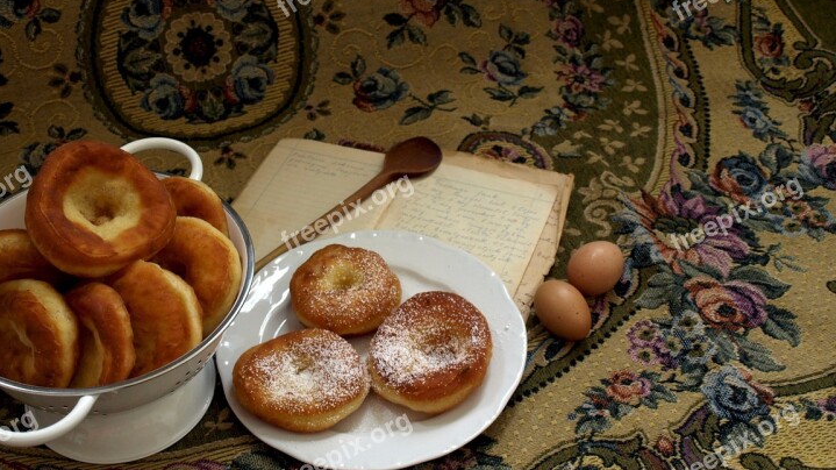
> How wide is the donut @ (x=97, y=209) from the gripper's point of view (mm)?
Around 114 millimetres, I'd say.
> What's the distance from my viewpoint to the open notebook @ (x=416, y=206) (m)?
The open notebook @ (x=416, y=206) sits about 1.274 metres away.
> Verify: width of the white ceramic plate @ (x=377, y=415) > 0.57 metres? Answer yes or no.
No.
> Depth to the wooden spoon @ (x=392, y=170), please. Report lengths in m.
I'd say 1.298 metres.
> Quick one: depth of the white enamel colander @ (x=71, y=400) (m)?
The depth is 0.971 metres.
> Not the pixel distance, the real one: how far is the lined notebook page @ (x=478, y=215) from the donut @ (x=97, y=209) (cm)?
approx 39.9 centimetres
